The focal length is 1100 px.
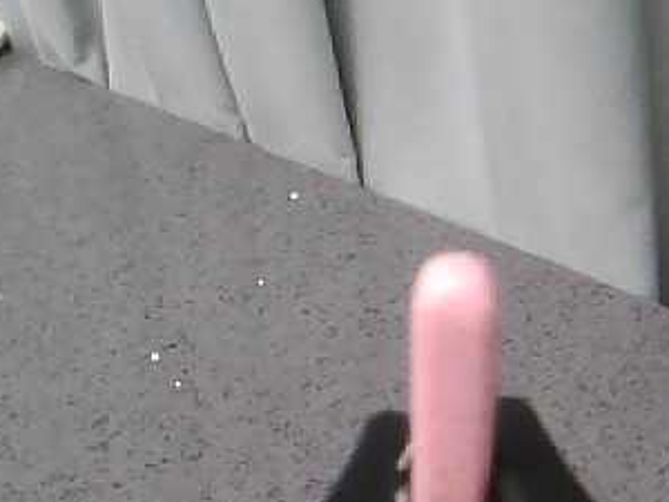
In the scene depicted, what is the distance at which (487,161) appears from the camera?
574 mm

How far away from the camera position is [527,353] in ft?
1.738

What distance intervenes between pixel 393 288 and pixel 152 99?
0.891ft

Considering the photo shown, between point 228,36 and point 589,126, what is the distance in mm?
237

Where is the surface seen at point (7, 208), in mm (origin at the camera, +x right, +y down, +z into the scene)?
(-194, -26, 683)

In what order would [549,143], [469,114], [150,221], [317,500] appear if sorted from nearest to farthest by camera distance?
[317,500], [549,143], [469,114], [150,221]

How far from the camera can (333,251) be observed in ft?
2.009

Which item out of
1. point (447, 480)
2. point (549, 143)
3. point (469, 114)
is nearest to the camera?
point (447, 480)

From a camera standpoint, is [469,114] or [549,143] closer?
[549,143]

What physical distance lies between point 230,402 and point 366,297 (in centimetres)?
9.4

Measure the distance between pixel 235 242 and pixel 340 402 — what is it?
0.146m

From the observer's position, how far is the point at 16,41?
85.1 centimetres

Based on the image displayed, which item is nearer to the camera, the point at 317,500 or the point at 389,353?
the point at 317,500

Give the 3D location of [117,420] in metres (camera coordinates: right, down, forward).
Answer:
(-0.100, 0.078, 0.528)

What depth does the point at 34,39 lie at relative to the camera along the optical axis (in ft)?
2.698

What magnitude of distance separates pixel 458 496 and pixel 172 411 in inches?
17.55

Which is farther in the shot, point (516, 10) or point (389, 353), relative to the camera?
point (389, 353)

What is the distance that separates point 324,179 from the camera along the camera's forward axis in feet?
2.200

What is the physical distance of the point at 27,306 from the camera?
603 mm

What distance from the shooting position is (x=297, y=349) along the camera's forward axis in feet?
1.808

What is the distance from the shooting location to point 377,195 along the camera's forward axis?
65.2 cm

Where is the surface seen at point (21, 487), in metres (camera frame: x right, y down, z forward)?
(-0.134, 0.102, 0.502)

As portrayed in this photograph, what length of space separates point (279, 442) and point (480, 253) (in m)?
0.162
